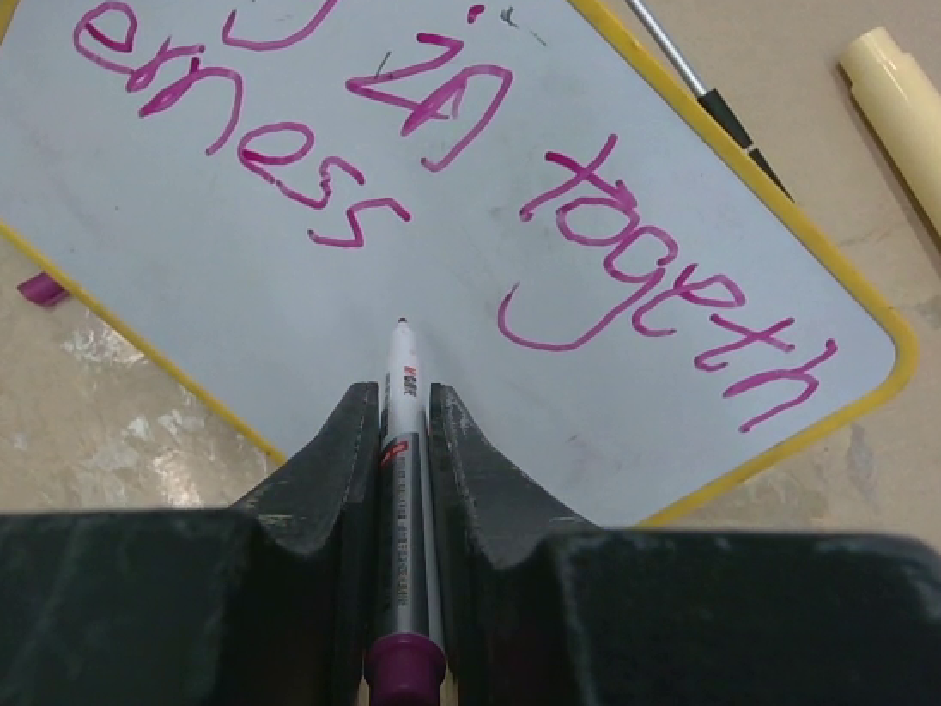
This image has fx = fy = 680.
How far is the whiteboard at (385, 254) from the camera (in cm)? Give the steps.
Actual size ≈ 19.3 cm
Edges: (241, 423), (598, 5)
Size in the image = √((598 − 241)² + (423 − 5)²) = 550 px
Distance = focal length × actual size ÷ size in the image = 680 × 19.3 ÷ 550 = 23.9 cm
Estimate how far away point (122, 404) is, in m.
0.318
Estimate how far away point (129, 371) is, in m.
0.321
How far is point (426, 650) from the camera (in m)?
0.085
